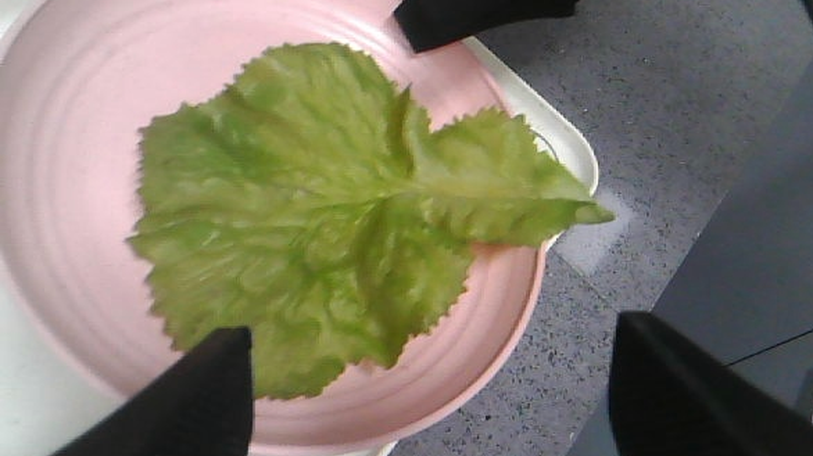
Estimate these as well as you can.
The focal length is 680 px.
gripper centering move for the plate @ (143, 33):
left: 11 cm / up: 3 cm
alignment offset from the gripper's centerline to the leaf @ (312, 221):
left: 4 cm / down: 3 cm
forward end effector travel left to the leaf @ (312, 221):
14 cm
